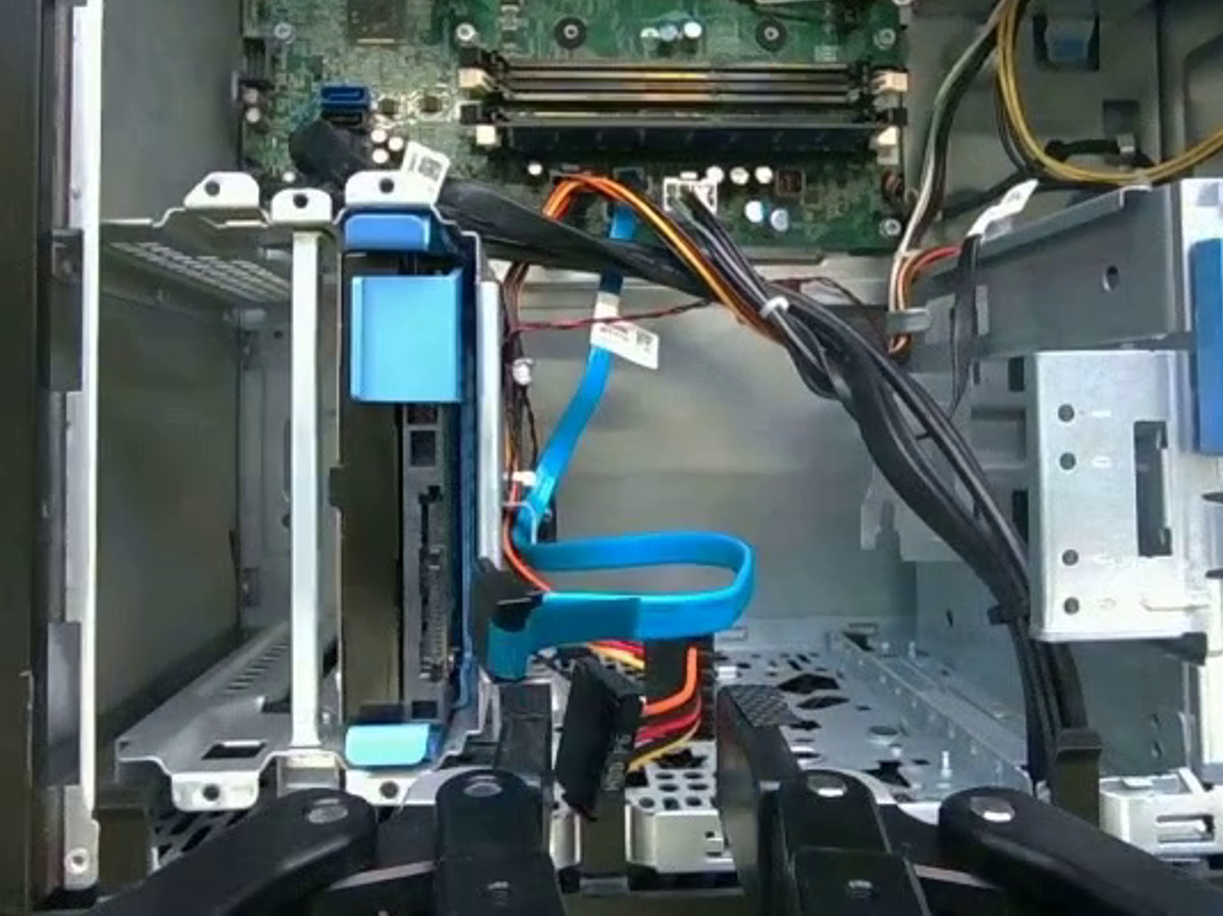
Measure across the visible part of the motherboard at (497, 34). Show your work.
True size ≈ 24.2 cm
Endpoints: (246, 34), (901, 34)
Size in the image = 901 - 246 = 655 px
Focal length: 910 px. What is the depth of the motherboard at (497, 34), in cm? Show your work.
Depth = focal length × true size / size in the image = 910 × 24.2 / 655 = 33.6 cm
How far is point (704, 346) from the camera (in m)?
0.352
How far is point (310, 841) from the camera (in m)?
0.109
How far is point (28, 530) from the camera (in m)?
0.168
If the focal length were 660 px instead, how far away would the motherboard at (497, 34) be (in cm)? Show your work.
Depth = focal length × true size / size in the image = 660 × 24.2 / 655 = 24.4 cm
